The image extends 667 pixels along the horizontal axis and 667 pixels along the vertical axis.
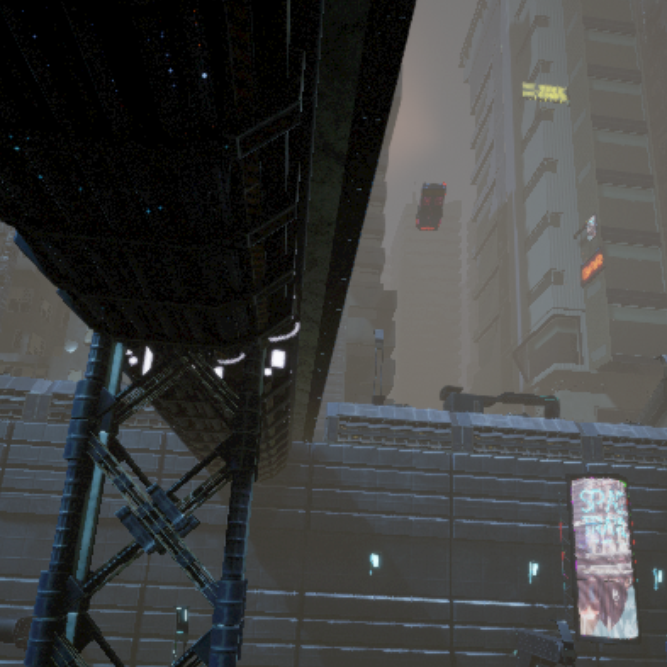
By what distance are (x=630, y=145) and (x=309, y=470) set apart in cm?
4824

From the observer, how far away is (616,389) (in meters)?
46.1

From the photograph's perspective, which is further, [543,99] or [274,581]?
[543,99]

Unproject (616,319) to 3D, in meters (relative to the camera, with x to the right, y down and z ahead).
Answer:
(23.78, -0.83, 45.89)

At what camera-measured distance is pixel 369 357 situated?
39.4 metres

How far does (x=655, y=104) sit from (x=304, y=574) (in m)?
77.9

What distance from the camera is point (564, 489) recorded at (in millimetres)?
22418

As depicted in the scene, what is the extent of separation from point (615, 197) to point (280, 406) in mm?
48628

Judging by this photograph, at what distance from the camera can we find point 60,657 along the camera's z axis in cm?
723

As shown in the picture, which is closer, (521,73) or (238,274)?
(238,274)

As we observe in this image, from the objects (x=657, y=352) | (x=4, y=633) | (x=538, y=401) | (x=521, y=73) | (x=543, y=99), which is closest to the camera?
(x=4, y=633)

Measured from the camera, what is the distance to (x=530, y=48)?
6327cm

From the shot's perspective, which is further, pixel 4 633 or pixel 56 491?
pixel 56 491

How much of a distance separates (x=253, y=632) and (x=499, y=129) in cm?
6618

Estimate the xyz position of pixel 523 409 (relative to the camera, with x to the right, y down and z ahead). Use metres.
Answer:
(18.60, 7.72, 52.27)

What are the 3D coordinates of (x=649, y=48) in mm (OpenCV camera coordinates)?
(41454, -36462, 77264)

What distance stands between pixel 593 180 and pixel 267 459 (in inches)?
1810

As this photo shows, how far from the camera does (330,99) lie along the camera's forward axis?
6.67m

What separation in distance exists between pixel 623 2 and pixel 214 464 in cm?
6598

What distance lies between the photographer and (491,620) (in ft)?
65.6

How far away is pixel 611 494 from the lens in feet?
73.9

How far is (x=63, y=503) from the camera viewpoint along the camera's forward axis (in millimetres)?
8136

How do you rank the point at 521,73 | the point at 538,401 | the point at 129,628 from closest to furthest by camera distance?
the point at 129,628 → the point at 538,401 → the point at 521,73
